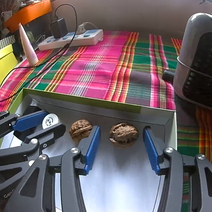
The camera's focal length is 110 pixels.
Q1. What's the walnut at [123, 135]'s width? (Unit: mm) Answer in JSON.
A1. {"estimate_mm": 30}

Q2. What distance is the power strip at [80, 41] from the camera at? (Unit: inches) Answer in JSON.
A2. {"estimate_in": 10.8}

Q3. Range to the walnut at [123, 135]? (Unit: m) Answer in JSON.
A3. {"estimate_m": 0.105}

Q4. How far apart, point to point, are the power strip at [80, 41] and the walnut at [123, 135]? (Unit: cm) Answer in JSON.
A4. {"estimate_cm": 28.8}

